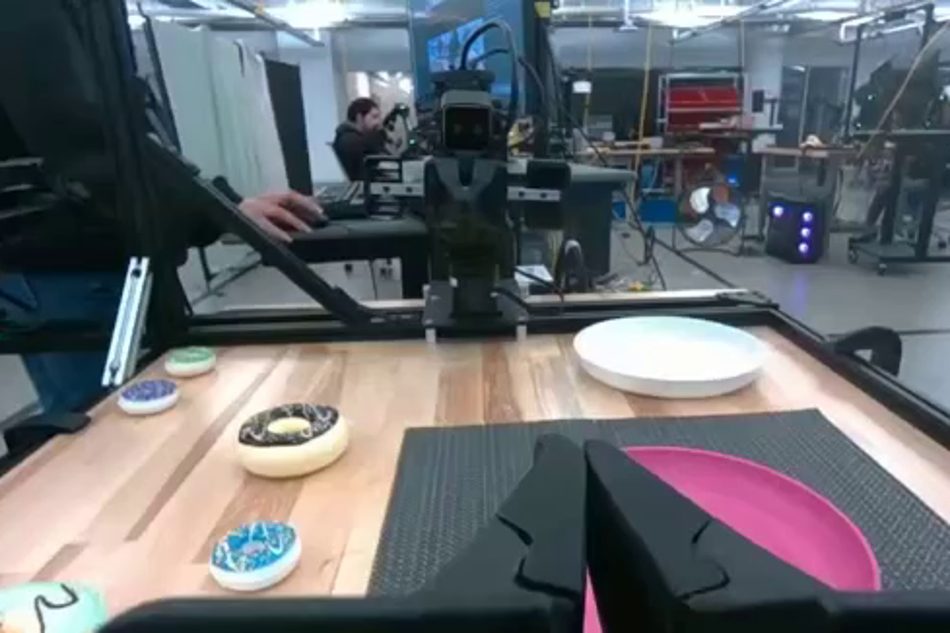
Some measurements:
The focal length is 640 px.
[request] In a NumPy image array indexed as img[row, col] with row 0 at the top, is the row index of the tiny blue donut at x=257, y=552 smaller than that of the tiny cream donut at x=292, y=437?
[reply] No.
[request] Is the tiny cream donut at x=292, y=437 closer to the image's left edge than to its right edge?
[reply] Yes.
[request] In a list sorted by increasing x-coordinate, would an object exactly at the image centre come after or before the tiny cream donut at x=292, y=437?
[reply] After.
